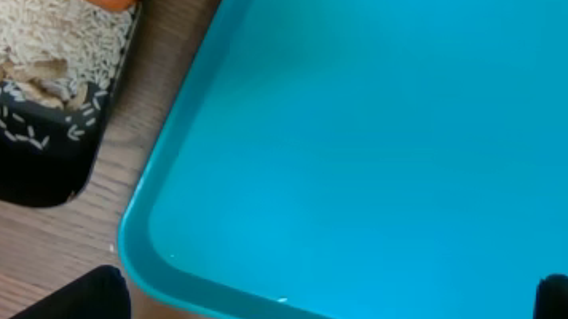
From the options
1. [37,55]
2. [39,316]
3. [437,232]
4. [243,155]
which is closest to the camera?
[39,316]

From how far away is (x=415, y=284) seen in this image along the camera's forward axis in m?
0.36

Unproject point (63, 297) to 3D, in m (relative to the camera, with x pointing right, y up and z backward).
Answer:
(-0.033, -0.020, -0.083)

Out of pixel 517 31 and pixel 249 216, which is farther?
pixel 249 216

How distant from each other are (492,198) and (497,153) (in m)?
0.03

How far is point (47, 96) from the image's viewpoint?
27.8cm

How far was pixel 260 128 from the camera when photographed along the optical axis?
0.983 feet

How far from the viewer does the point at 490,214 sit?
33.6 centimetres

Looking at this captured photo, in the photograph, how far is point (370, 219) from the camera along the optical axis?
0.33 meters

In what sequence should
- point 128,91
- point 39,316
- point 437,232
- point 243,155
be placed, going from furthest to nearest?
1. point 437,232
2. point 243,155
3. point 128,91
4. point 39,316

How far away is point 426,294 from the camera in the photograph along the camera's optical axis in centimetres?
36.3

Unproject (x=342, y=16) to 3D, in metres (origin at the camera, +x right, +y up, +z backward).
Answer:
(0.032, 0.077, -0.273)

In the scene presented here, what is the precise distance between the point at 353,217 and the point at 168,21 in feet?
0.53

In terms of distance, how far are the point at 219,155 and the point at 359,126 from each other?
8.3 cm

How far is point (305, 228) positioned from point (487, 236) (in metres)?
0.12

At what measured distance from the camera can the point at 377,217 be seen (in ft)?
1.09

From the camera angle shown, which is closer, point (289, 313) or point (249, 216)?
point (249, 216)

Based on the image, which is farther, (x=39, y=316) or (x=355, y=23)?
(x=355, y=23)

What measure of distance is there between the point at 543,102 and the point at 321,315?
20.2cm

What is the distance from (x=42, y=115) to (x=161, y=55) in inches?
2.79

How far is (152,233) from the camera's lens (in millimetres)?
325

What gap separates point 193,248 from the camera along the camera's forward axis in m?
0.33

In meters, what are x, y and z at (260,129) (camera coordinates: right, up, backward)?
(-0.013, 0.017, -0.300)
